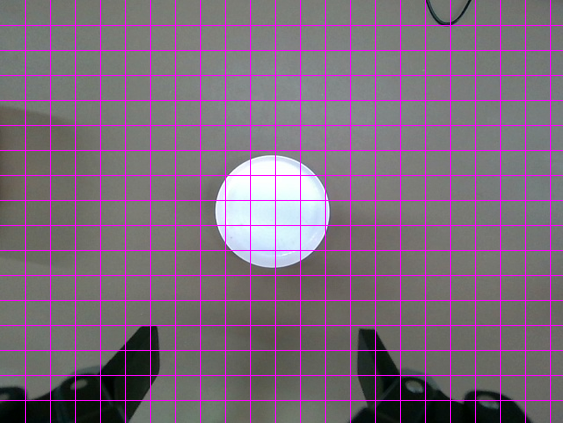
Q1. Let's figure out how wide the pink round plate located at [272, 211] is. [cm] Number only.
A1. 18.6

